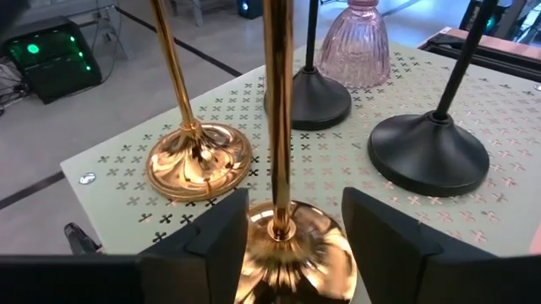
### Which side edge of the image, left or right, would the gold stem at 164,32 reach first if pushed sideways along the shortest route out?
left

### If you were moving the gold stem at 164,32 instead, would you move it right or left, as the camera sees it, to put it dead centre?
right

